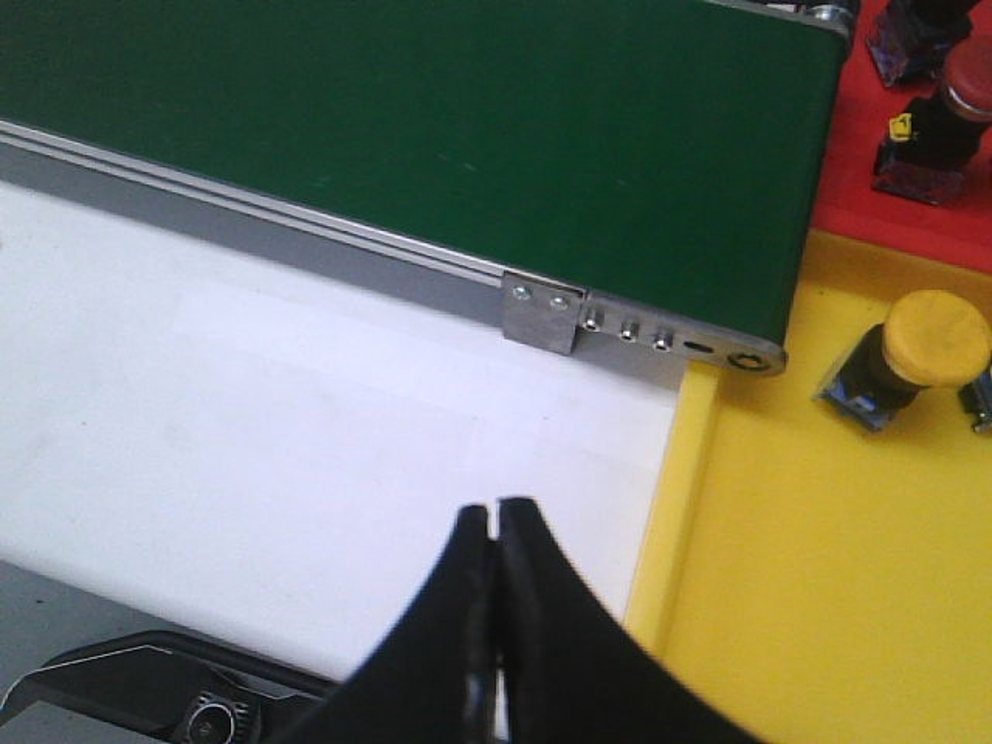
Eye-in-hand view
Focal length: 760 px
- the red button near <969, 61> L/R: Right.
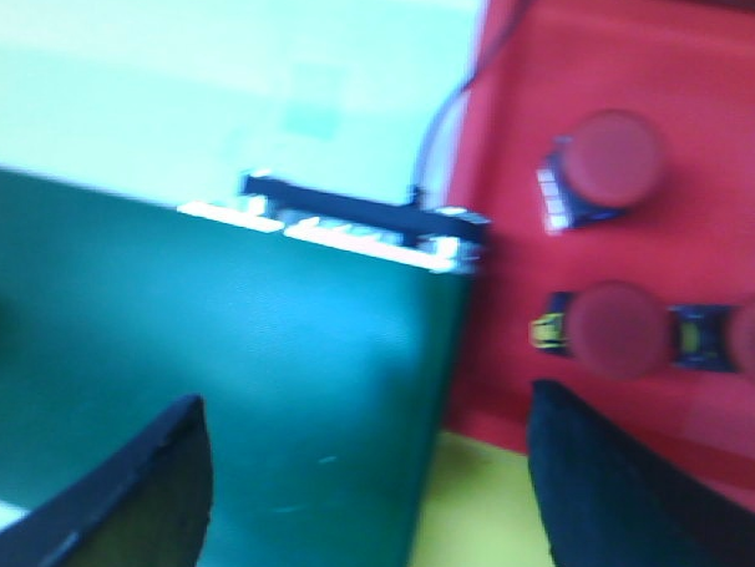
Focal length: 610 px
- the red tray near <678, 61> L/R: Right.
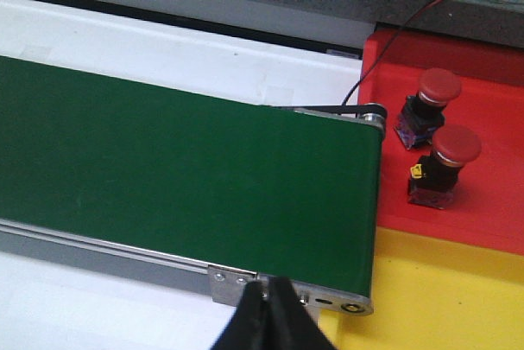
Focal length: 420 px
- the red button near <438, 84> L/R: Right.
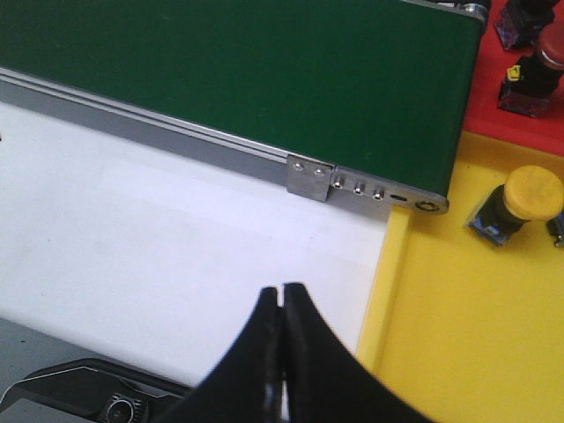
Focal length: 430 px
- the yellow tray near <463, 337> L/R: Right.
